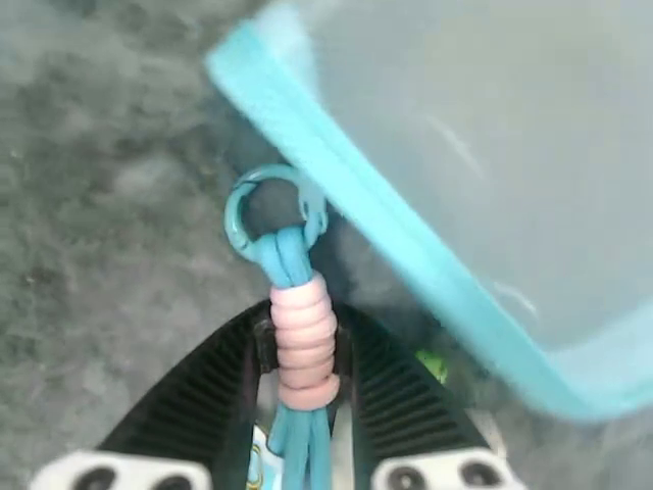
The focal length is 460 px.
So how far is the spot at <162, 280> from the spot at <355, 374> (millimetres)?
around 57 mm
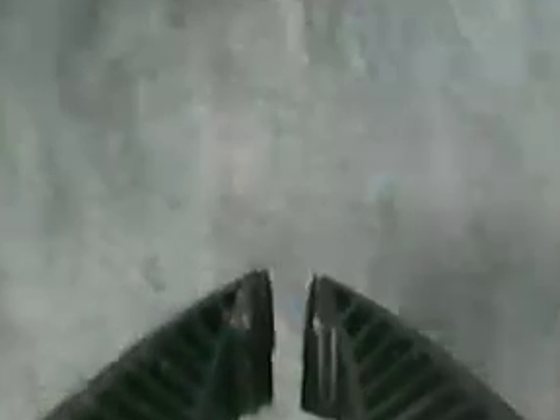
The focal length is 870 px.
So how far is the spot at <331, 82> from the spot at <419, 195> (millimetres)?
around 31 mm
